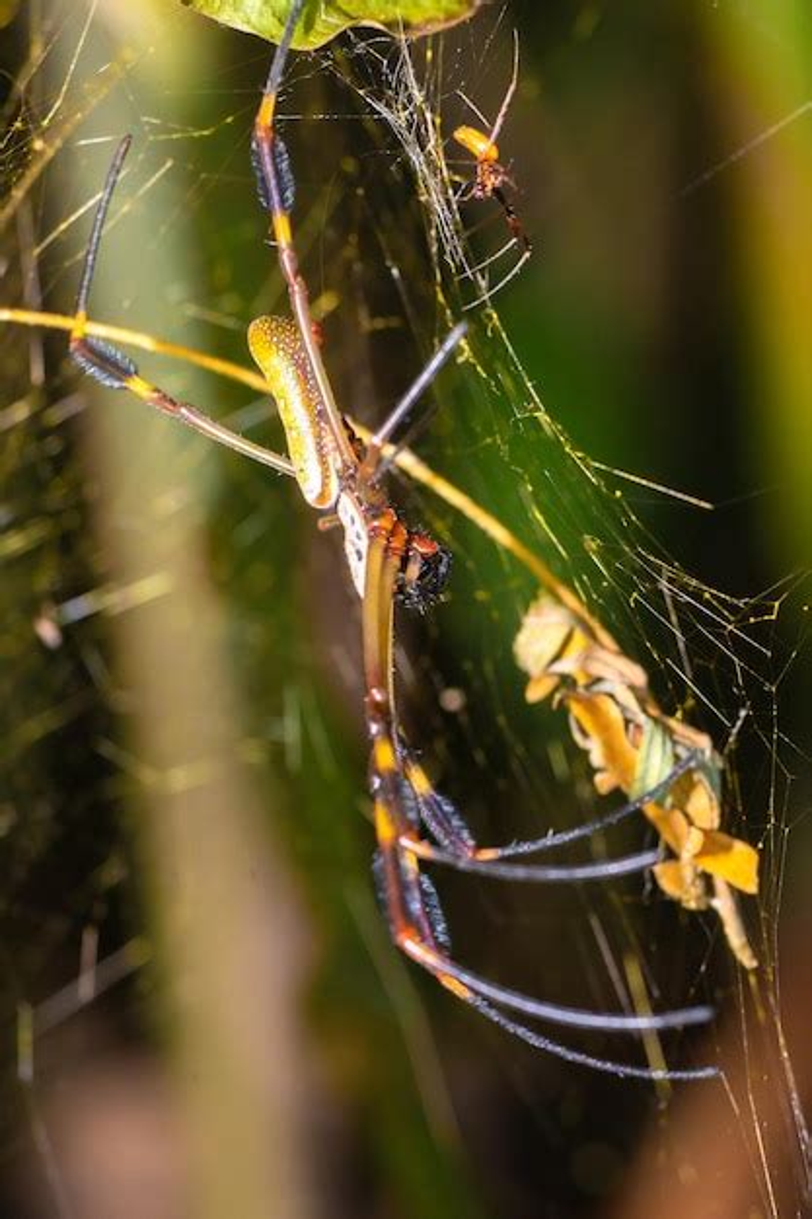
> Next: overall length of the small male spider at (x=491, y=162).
21 mm
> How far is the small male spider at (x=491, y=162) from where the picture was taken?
194 mm
